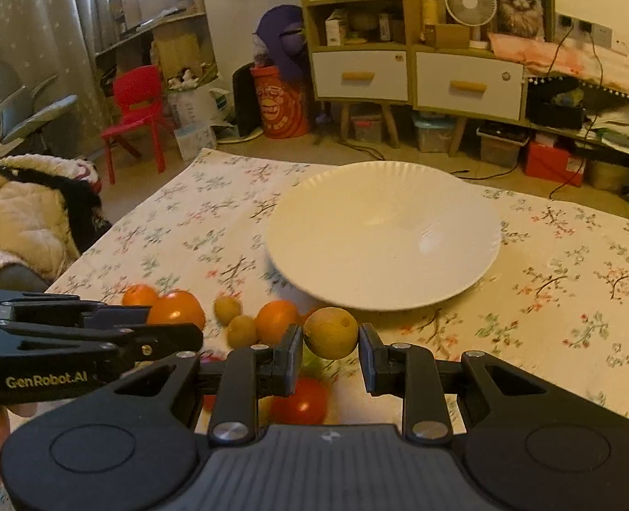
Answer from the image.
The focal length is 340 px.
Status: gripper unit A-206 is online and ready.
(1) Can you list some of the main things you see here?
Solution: Plate, fruits, tablecloth, gripper, chair, drawers, fan
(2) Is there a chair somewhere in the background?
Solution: Yes, there is.
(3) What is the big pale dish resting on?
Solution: It is resting on a table covered with a floral cloth.
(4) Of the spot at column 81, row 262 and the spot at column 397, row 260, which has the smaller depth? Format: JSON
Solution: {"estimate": "spot at column 397, row 260"}
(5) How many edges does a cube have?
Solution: 12 edges
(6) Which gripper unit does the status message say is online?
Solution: The status message says unit A-206 is online.
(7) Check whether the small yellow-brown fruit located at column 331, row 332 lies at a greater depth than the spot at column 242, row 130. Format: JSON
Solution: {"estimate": false}
